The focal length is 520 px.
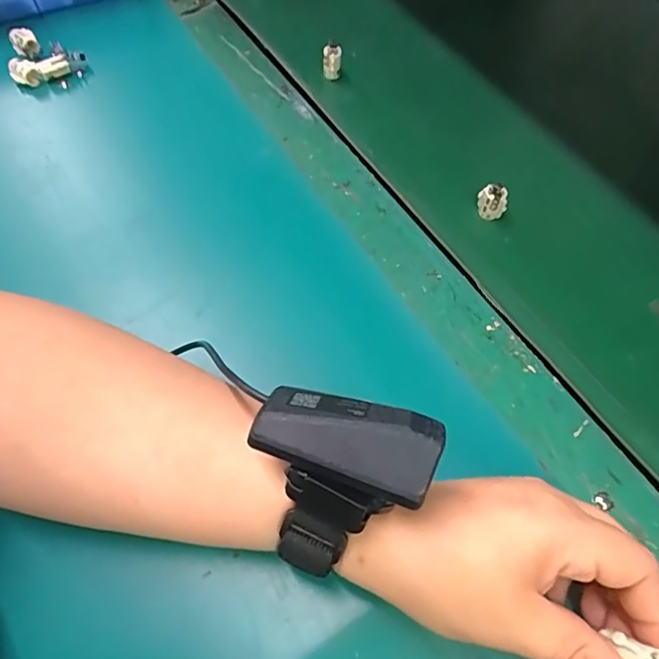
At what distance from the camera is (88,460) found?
215 millimetres

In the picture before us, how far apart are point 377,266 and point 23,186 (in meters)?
0.266

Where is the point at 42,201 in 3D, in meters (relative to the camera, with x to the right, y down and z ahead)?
(-0.206, -0.092, 0.376)

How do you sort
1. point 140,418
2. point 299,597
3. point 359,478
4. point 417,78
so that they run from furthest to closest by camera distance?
point 417,78 > point 299,597 > point 140,418 > point 359,478

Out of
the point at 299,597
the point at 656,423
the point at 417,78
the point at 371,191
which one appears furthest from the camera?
the point at 417,78

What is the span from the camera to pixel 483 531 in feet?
0.652

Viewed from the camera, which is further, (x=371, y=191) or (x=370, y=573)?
(x=371, y=191)

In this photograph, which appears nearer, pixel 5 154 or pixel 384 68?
pixel 5 154

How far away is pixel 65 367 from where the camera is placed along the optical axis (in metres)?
0.229

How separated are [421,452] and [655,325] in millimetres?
231

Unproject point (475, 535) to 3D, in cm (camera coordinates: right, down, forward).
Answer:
(5.5, 7.8, 19.8)

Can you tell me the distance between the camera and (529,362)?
31.3 cm

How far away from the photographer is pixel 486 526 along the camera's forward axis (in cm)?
19.9

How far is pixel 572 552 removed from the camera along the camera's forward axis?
19.3cm

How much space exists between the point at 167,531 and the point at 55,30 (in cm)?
45.6

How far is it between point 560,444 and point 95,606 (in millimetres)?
254

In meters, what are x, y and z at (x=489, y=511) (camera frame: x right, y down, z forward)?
(0.062, 0.070, 0.202)

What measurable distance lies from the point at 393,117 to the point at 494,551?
34.8 centimetres

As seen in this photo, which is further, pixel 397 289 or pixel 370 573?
pixel 397 289

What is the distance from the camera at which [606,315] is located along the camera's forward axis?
1.115ft

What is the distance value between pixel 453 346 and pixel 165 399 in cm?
17.3

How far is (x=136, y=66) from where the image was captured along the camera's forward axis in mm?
431

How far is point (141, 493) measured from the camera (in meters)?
0.217
